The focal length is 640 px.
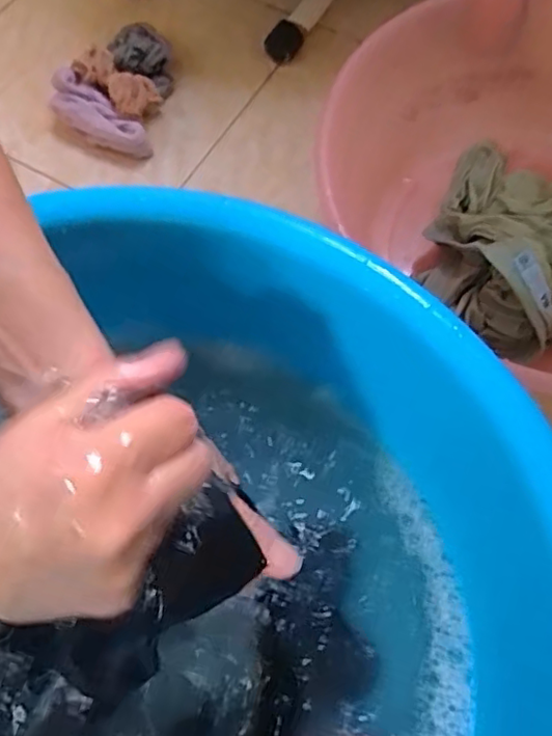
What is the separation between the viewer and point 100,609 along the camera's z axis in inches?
10.10

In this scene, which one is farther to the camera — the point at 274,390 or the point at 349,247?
the point at 274,390

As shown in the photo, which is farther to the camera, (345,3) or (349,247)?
(345,3)

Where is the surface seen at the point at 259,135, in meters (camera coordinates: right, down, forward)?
(-0.015, -0.220, 0.593)

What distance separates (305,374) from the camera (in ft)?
1.43

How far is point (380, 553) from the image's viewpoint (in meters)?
0.41

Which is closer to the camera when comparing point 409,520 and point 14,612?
point 14,612

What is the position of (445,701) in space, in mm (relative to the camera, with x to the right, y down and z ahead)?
(99, 193, 374)

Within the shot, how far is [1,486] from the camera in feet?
0.77

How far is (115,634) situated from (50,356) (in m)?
0.13

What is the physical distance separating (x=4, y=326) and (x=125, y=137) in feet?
1.16

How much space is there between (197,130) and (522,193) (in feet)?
1.00

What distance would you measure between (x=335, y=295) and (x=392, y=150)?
0.27 m

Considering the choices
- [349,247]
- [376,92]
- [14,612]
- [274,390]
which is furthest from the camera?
[376,92]

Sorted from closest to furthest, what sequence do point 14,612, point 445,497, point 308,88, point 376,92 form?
point 14,612 < point 445,497 < point 376,92 < point 308,88

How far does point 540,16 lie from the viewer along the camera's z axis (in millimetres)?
503

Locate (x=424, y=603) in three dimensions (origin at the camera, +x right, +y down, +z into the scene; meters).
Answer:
(0.093, 0.146, 0.398)

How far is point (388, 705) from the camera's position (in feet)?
1.25

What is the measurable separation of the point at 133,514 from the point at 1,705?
21.8 cm

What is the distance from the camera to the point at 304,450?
438 millimetres

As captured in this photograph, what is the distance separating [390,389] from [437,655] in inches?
6.35

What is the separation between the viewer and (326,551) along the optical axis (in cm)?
40.7

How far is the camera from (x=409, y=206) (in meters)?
0.59
